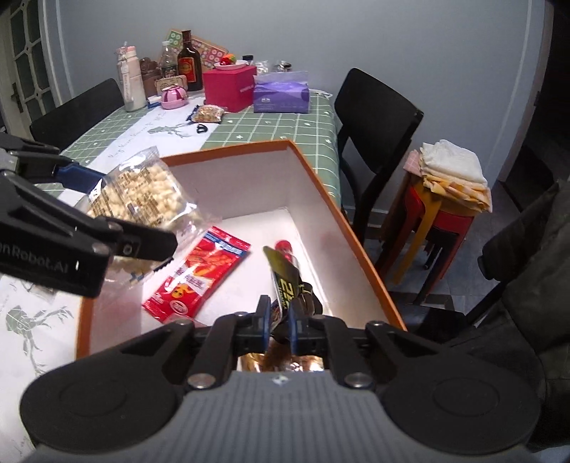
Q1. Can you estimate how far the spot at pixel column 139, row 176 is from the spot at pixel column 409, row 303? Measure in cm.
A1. 118.3 cm.

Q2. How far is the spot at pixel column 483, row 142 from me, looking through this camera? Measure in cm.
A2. 85.8 cm.

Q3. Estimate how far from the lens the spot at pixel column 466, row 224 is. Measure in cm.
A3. 75.8 cm.

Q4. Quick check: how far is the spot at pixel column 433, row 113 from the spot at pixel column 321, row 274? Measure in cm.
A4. 94.1 cm.

